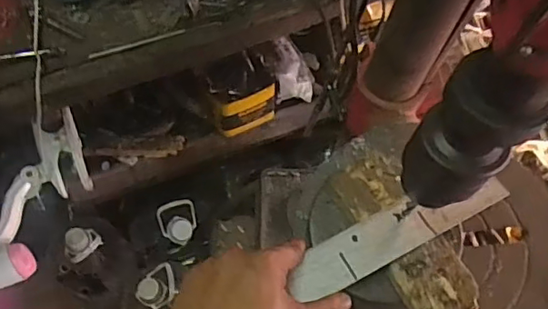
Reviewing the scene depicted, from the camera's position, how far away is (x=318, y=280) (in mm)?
422

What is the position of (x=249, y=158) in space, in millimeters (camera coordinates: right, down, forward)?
(-55, 10, 1173)

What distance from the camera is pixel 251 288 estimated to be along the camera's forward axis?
369 millimetres

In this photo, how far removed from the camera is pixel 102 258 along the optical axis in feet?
3.322

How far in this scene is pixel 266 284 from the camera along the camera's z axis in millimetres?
373

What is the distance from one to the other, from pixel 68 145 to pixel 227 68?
0.311m

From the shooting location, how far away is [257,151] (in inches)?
46.23

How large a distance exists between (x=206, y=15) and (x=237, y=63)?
22.5cm

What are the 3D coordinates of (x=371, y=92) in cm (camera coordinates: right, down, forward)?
(9.9, -6.4, 58.0)

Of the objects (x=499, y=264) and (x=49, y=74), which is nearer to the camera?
(x=499, y=264)

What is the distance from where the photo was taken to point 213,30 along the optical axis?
2.371ft

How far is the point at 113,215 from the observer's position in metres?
1.076

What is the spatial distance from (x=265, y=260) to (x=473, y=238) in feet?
0.793

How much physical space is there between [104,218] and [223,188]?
25.6 cm

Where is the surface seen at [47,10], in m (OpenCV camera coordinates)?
(-0.295, -0.187, 0.696)

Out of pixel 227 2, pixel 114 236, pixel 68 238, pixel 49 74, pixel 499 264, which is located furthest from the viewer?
pixel 114 236

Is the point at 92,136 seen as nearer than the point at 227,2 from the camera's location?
No

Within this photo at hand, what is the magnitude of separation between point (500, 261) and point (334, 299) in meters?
0.188

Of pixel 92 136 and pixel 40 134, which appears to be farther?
pixel 92 136

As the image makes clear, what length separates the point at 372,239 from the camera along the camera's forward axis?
0.441 meters

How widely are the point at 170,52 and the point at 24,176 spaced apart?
27.5 centimetres

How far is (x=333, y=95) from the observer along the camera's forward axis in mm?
633

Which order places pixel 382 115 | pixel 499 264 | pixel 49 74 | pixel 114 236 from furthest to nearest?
pixel 114 236
pixel 49 74
pixel 382 115
pixel 499 264
